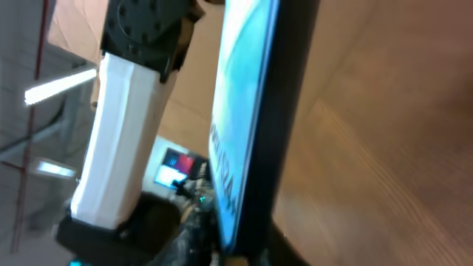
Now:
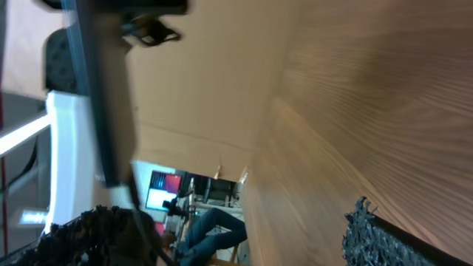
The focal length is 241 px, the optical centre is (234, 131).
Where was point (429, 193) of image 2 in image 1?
out of view
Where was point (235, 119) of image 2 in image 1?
hidden
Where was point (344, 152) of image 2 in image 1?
[405, 182]
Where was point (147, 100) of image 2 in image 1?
[183, 79]
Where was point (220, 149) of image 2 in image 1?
hidden
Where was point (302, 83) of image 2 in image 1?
[358, 93]
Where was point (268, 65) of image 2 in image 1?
[317, 66]
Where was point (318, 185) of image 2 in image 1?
[362, 209]
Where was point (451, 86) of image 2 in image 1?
out of view
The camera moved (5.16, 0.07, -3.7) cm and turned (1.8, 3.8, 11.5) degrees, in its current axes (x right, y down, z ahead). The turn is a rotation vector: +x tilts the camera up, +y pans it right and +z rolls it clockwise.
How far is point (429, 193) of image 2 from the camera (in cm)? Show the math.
In image 1: out of view, so can't triangulate
Depth ≈ 24.9 cm
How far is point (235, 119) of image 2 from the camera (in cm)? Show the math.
In image 1: hidden, so can't triangulate
Depth ≈ 89.5 cm
